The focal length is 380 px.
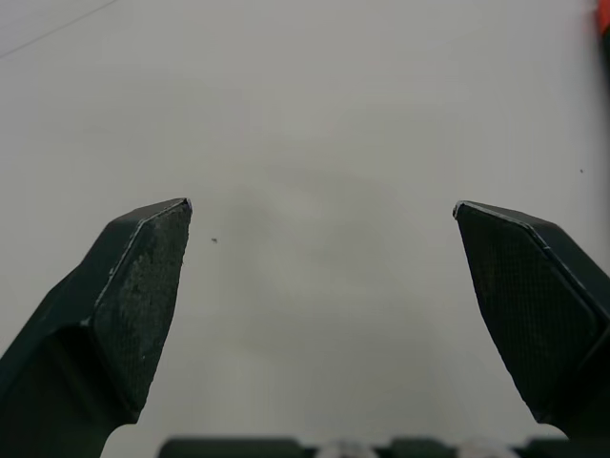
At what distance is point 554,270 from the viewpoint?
0.063 metres

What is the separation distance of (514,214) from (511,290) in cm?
1.7

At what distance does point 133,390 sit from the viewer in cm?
6.5

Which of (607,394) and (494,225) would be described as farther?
(494,225)

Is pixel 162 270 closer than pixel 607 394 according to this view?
No

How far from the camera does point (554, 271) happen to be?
6.3 cm

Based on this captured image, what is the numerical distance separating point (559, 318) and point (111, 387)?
0.075 meters

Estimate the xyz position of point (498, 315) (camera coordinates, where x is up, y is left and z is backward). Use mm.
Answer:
(-18, -41, -78)

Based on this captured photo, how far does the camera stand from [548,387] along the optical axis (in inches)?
2.51

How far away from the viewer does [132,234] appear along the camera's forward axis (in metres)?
0.067

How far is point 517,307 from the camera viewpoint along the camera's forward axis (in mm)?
72

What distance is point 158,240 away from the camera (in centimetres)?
7.5

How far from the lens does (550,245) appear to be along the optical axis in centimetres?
6.6

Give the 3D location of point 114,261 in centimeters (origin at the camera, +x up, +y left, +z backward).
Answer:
(-0.6, 3.1, -6.1)

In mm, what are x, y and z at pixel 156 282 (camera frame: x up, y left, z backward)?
(-11, 29, -74)

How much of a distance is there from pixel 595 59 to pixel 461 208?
0.488ft

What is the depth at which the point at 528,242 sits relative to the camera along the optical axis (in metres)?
0.069

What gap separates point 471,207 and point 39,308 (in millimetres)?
90

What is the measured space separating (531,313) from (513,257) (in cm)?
1.1
